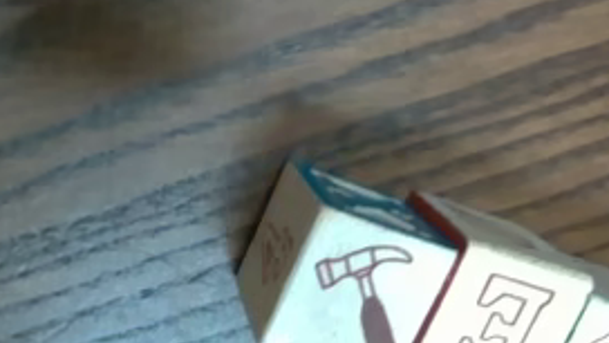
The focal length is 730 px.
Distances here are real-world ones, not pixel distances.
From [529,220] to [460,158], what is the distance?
0.99 inches

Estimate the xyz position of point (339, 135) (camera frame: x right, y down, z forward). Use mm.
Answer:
(7, -7, 155)

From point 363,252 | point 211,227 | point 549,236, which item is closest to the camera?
point 363,252

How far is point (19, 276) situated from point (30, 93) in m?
0.039

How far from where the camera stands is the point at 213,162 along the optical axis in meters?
0.150

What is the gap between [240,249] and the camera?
15.8 centimetres

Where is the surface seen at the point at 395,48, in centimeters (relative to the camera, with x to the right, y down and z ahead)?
(1.8, -2.5, 15.2)

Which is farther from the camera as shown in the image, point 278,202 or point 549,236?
point 549,236

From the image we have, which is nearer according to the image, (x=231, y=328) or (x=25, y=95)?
(x=25, y=95)

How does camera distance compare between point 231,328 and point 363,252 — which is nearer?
point 363,252

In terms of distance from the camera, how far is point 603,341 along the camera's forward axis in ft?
0.492

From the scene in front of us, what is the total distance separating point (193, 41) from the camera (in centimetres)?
14.2

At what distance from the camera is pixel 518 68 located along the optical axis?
16.0 cm

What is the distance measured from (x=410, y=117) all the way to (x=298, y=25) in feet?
0.104

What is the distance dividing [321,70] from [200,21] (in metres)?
0.027

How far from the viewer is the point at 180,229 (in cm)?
15.3

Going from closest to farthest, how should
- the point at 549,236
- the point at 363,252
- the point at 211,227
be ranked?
the point at 363,252 → the point at 211,227 → the point at 549,236

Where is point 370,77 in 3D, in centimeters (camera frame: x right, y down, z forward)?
(1.3, -1.9, 15.3)

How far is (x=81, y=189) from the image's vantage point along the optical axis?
0.478 ft

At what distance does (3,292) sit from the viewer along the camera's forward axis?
0.486 ft

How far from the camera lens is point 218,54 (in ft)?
0.472

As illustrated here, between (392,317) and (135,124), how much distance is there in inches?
2.47
